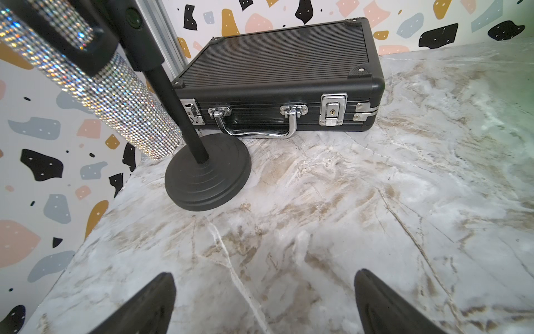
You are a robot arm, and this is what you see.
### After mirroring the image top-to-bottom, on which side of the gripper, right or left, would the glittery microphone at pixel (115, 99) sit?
left

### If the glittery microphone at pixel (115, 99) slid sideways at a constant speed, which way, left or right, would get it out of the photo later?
right

